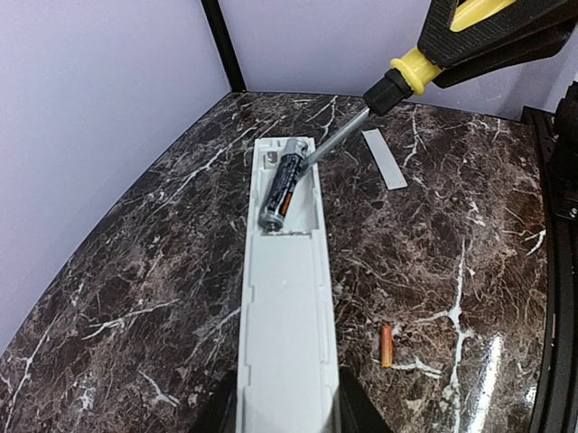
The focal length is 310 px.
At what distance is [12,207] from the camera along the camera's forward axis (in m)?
0.388

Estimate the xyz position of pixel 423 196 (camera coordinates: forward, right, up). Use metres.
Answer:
(0.394, 0.193, 0.029)

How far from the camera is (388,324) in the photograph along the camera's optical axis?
0.965 feet

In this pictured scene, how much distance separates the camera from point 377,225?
0.381 m

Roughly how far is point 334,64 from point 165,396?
0.706 metres

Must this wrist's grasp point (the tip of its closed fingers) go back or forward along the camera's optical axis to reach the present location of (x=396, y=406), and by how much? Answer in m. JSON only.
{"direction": "forward", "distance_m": 0.144}

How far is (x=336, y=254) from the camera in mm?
366

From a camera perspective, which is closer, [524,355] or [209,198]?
[524,355]

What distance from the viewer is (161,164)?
1.973 feet

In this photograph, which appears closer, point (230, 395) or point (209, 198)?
point (230, 395)

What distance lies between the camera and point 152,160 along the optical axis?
0.644 metres

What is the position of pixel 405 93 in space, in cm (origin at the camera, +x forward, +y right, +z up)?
(11.2, 5.0, 5.1)

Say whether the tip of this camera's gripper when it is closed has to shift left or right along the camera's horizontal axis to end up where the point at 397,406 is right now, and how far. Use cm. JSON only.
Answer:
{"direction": "right", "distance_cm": 10.5}

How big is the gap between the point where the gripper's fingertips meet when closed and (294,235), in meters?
0.051

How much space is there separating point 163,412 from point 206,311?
5.22 inches

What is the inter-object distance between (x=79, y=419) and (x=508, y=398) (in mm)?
484

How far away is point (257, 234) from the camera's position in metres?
0.110

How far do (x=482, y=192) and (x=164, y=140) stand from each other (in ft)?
2.087

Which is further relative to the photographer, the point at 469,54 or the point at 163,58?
the point at 163,58

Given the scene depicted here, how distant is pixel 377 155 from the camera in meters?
0.465

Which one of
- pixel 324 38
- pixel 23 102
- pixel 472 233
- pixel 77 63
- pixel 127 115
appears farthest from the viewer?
pixel 324 38

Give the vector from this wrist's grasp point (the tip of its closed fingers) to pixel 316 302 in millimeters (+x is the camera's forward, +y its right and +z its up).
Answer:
(1, 8, 28)

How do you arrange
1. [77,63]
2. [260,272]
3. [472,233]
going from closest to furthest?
[260,272], [472,233], [77,63]

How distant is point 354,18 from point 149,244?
1.920ft

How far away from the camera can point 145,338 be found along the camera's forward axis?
34.3cm

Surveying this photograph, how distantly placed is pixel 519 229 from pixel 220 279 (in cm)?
39.4

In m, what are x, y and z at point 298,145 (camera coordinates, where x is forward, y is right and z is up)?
(0.141, 0.008, 0.033)
